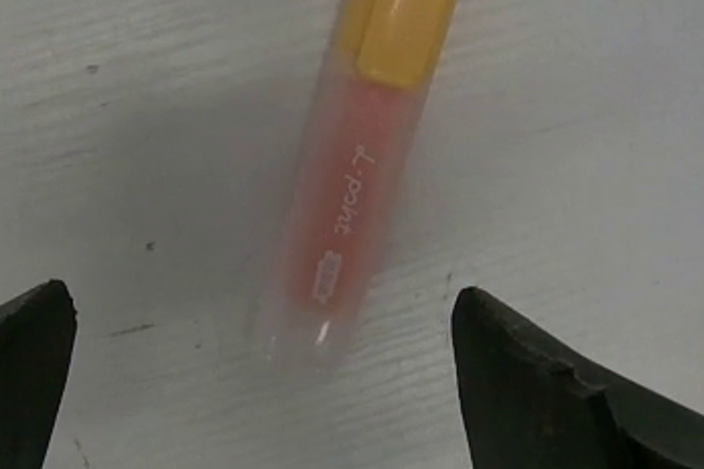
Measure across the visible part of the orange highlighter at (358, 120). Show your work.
Physical size: about 2.4 cm
Endpoints: (313, 107), (413, 136)
Size in pixels = sqrt((413 - 313)^2 + (136 - 107)^2) = 104 px
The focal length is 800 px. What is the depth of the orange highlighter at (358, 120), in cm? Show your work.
Distance = focal length * physical size / size in pixels = 800 * 2.4 / 104 = 18.5 cm
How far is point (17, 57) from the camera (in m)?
0.187
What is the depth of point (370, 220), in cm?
18.7
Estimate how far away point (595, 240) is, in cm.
20.4
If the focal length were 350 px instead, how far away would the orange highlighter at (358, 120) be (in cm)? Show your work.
Distance = focal length * physical size / size in pixels = 350 * 2.4 / 104 = 8.1 cm
